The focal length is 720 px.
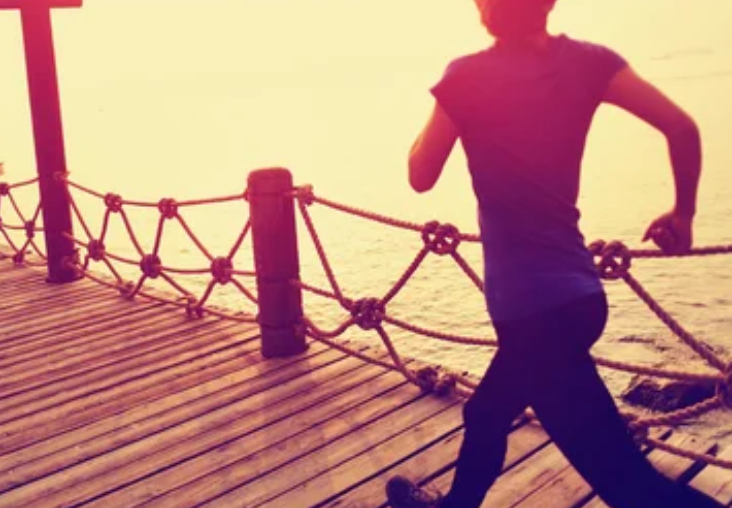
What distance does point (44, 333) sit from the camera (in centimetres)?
556

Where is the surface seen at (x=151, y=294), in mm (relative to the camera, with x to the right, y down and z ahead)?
(-1974, 371, 6510)

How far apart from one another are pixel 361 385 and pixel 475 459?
6.47 feet

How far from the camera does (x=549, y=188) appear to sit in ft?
6.62

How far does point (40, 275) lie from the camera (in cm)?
750

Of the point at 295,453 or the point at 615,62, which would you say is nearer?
the point at 615,62

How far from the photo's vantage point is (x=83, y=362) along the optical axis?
4.88 meters

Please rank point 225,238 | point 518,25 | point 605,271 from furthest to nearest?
point 225,238, point 605,271, point 518,25

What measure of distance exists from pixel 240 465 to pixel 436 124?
7.08 ft

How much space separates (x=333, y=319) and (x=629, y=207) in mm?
17256

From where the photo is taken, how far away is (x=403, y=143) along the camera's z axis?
79.6m

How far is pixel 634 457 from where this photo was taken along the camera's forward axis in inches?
79.0

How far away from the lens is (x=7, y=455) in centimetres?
365

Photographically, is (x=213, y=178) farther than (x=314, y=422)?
Yes

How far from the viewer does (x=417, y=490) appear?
271 centimetres

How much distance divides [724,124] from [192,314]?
222 ft

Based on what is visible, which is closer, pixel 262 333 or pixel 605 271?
pixel 605 271

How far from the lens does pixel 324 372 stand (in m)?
4.57

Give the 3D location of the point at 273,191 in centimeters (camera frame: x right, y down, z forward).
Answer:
(-59, -40, 453)

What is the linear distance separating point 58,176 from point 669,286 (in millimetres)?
17360

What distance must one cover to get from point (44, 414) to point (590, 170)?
1737 inches

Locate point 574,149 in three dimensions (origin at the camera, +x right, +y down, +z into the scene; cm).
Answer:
(55, -28, 199)

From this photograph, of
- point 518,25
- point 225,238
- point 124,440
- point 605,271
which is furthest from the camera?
point 225,238
